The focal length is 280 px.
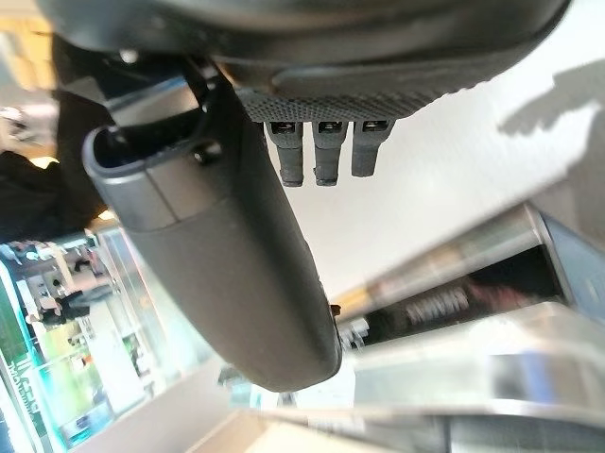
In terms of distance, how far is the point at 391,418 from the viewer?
0.804 feet

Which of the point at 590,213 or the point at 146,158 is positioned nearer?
the point at 146,158

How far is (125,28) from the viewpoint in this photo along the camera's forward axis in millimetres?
41

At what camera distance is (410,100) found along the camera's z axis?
65 mm

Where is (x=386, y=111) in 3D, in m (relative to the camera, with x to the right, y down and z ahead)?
(0.021, -0.032, 0.072)

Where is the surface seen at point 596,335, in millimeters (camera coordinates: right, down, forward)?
(173, 58, 164)

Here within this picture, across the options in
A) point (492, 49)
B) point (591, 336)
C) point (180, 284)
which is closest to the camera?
point (492, 49)

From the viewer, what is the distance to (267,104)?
7.2cm

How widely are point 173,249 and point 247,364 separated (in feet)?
0.156

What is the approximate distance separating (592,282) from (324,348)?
20.3 cm

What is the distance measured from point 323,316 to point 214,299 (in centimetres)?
3.7

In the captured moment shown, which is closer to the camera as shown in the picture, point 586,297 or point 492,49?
point 492,49

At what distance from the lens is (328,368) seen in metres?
0.101

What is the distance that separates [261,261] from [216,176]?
22 millimetres

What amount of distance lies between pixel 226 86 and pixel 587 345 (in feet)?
0.749

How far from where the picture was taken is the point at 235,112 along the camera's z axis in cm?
5.5

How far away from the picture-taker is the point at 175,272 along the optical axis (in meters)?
0.065

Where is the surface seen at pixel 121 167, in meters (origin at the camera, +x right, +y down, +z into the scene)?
(-0.033, -0.013, 0.053)

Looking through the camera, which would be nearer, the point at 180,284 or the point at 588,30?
the point at 180,284

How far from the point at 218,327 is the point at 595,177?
263mm

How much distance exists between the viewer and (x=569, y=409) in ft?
0.497

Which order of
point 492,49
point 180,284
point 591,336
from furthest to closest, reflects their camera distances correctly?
point 591,336 > point 180,284 > point 492,49

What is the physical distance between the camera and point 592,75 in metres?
0.184
